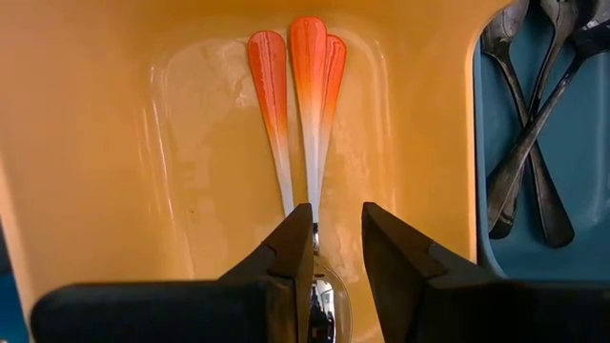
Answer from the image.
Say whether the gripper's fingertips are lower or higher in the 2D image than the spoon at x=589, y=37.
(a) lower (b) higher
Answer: (a) lower
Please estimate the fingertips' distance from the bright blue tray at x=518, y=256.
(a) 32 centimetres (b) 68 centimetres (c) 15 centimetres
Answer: (c) 15 centimetres
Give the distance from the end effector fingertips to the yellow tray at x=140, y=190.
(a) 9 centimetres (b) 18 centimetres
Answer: (a) 9 centimetres
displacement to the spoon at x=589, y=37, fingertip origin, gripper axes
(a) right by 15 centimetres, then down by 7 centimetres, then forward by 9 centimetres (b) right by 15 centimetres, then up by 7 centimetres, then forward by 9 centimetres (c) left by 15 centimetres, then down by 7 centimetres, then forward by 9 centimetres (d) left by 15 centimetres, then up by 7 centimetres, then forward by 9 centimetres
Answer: (b) right by 15 centimetres, then up by 7 centimetres, then forward by 9 centimetres
